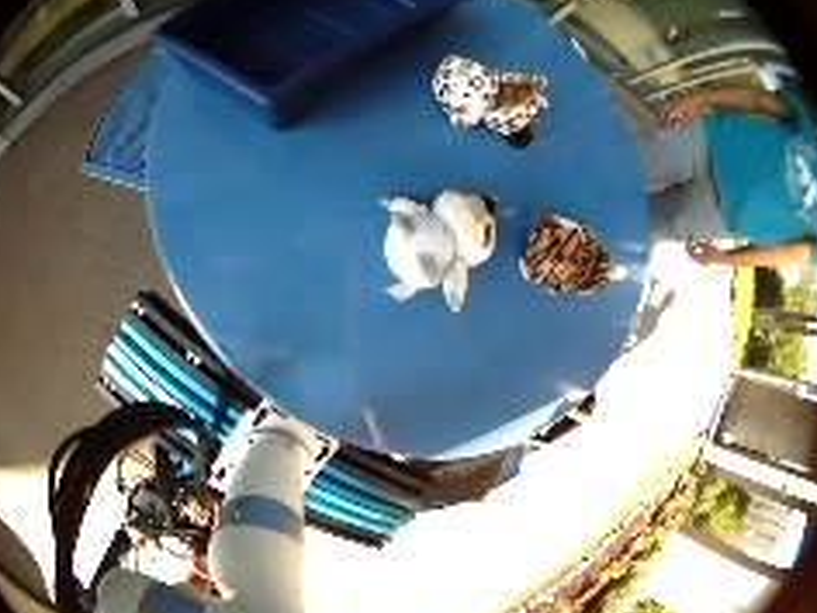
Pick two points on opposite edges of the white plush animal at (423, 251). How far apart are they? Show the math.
Physical size ≈ 11.5 cm
Endpoints: (385, 251), (489, 251)
Apparent size = 489 - 385 = 104 px
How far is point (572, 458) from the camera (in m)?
1.521
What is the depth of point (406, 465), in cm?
41.5
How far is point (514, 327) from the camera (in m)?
0.370
